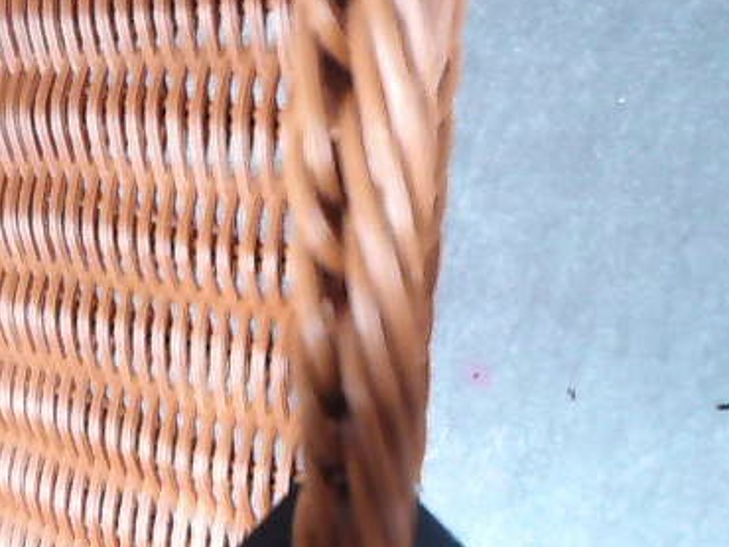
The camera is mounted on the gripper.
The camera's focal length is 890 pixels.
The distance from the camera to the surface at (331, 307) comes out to 3.7 inches.
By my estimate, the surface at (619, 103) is 13.7 inches from the camera.
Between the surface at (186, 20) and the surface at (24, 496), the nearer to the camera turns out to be the surface at (186, 20).
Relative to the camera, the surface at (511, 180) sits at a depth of 14.0 inches.
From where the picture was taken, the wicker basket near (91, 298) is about 8.2 inches away.
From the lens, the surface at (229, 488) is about 7.2 inches away.
